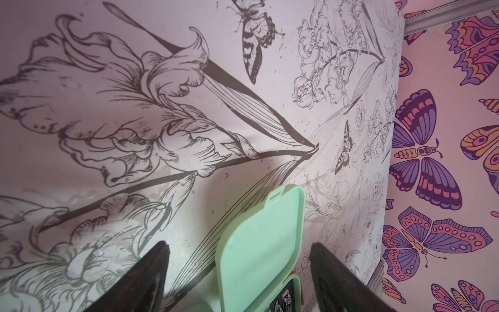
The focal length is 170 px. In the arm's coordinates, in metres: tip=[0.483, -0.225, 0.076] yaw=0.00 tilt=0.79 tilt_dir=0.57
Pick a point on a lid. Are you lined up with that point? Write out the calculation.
Lid: at (258, 246)
Spot straight below the gripper: (193, 216)
Offset right in the picture ≈ 0.059 m
Offset up in the picture ≈ -0.039 m
Picture right, in the arm's axes = (cos(yaw), sin(yaw)) = (cos(0.00), sin(0.00)) = (1.000, 0.000)
Picture up, in the arm's axes = (-sin(yaw), cos(yaw)) = (0.000, 1.000)
Move = offset right · picture right + offset up · picture up = 0.059 · (1.000, 0.000) + (-0.039) · (0.000, 1.000) = (0.059, -0.039) m
Goal = tip + move = (0.483, -0.225) + (0.059, -0.039) = (0.542, -0.264) m
Length of the move = √(0.059² + (-0.039)²) = 0.071 m
Lined up (within 0.02 m)? 0.071 ≥ 0.02, so no
